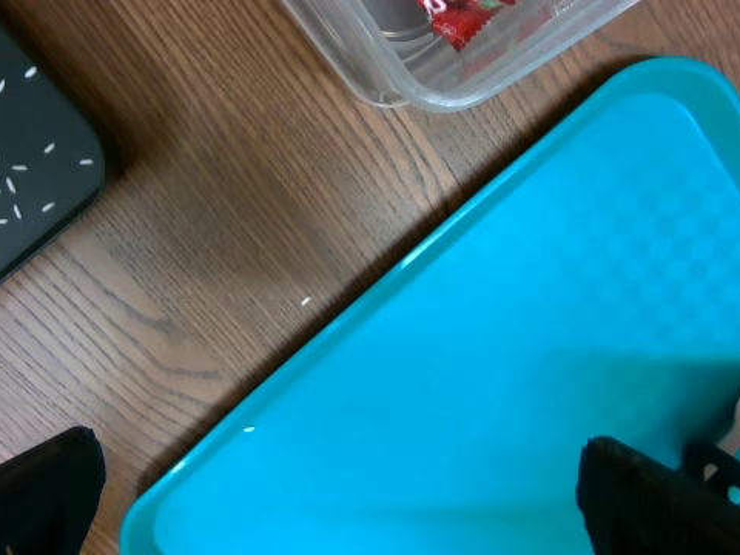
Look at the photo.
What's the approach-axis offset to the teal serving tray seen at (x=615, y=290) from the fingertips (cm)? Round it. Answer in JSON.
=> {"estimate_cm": 18}
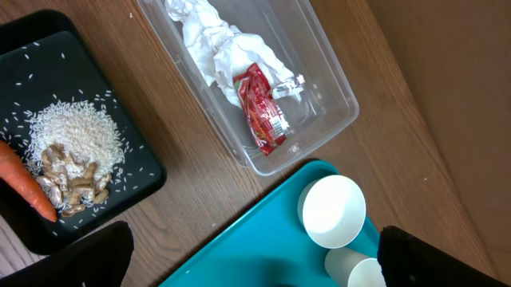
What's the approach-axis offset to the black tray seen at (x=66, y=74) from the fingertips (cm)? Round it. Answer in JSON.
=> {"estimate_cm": 29}
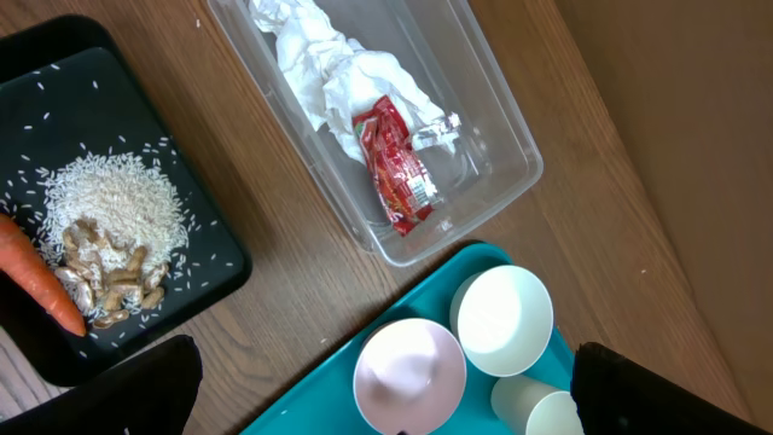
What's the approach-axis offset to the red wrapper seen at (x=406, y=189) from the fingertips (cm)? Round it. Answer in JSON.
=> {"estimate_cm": 31}
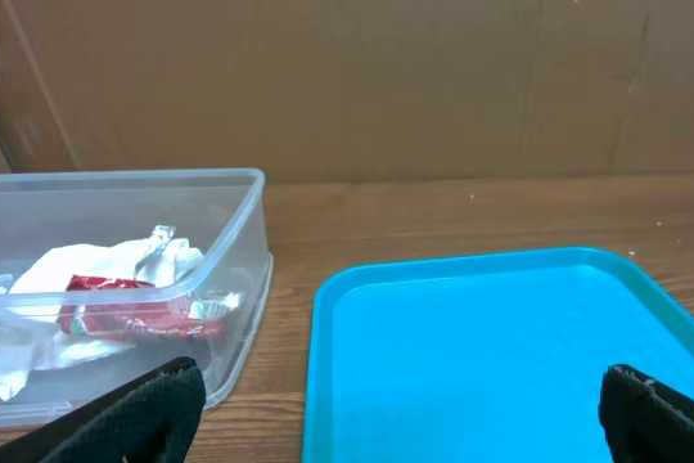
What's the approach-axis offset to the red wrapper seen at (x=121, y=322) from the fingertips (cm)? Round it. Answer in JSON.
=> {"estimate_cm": 12}
